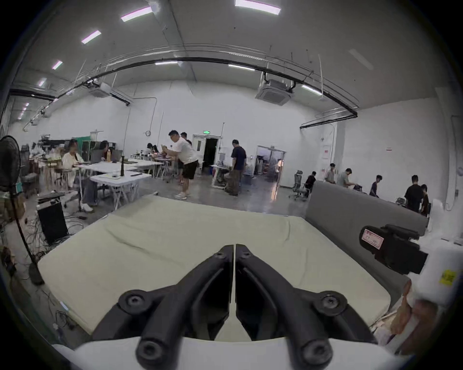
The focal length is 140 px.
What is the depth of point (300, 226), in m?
1.303
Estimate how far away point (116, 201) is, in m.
1.222
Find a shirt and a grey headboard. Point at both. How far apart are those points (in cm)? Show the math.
Shirt: pixel (238, 153), depth ≈ 418.0 cm
Grey headboard: pixel (338, 211), depth ≈ 102.9 cm
Gap across the image ≈ 146.6 cm
Depth gap = 418.0 - 102.9 = 315.1 cm
Total distance = √(gap across the image² + depth gap²) = √(146.6² + 315.1²) = 347.5 cm
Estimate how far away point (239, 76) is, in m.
5.408
